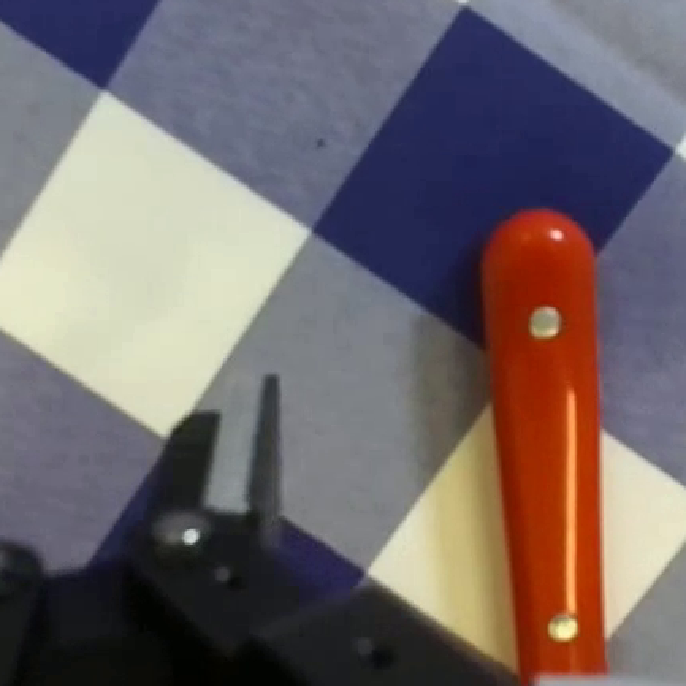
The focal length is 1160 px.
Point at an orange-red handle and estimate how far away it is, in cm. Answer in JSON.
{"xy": [542, 439], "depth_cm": 18.1}
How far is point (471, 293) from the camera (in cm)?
18.8
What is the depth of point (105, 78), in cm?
18.7
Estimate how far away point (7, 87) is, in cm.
18.8
